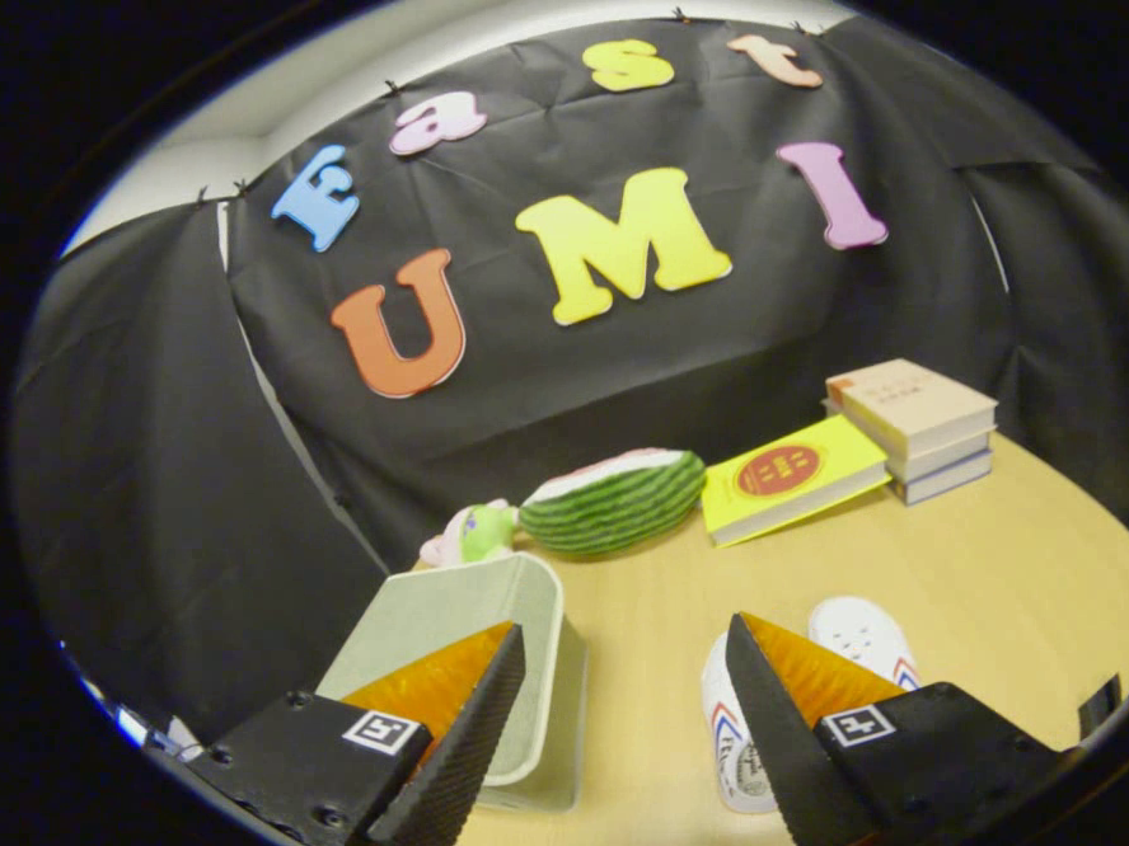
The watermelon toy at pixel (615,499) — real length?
about 29.2cm
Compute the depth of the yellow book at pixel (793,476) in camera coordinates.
about 55.7cm
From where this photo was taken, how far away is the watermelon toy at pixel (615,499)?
about 56.8cm
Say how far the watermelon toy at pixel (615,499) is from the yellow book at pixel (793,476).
about 26.0cm
